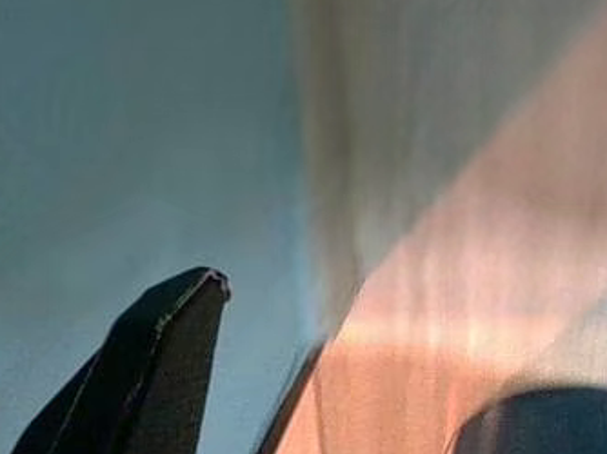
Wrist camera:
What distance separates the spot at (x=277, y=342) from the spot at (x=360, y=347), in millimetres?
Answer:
132mm
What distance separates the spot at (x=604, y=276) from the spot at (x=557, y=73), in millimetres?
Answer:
166mm
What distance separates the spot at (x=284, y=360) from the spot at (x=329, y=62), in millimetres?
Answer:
227mm
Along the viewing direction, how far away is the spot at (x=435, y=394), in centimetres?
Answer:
66.3cm
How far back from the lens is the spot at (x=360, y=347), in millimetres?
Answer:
663mm
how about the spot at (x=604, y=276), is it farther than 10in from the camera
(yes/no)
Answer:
yes
